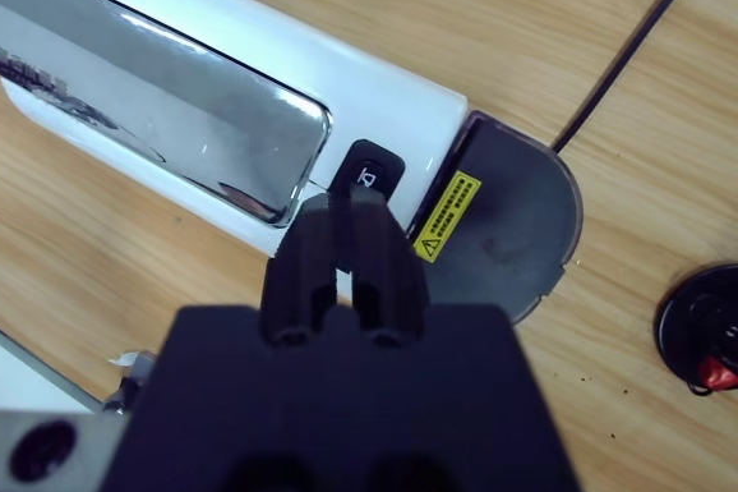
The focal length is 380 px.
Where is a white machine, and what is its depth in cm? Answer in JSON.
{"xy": [240, 111], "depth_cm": 13.7}
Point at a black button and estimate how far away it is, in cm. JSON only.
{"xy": [373, 166], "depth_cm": 13.1}
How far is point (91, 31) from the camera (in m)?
0.145
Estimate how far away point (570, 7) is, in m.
0.294
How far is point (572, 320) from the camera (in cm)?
33.6
